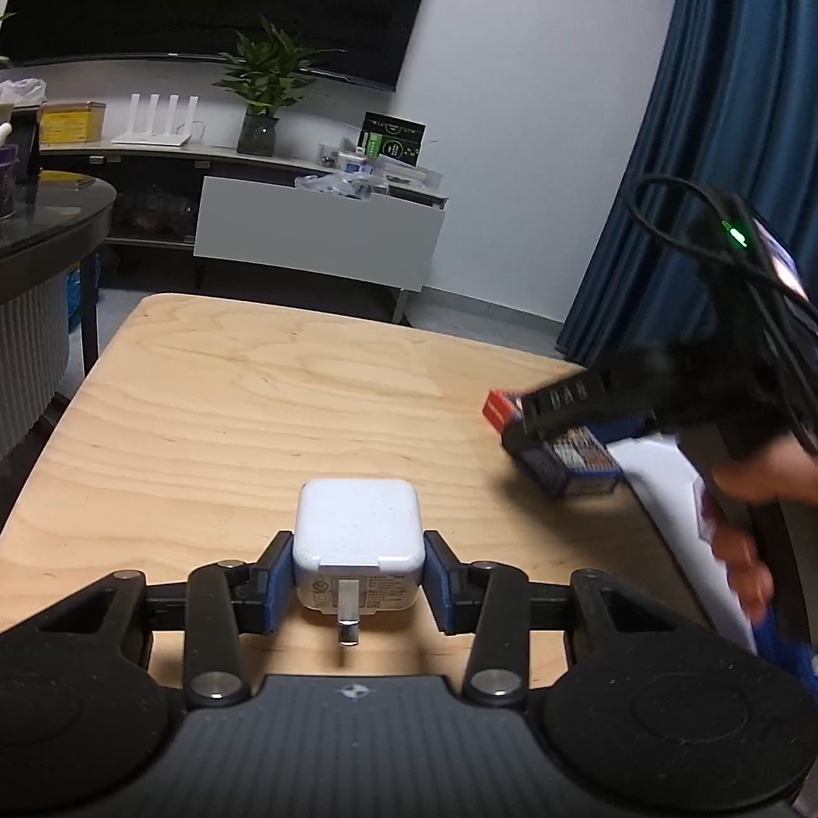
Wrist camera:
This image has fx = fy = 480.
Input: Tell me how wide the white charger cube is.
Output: 4 centimeters
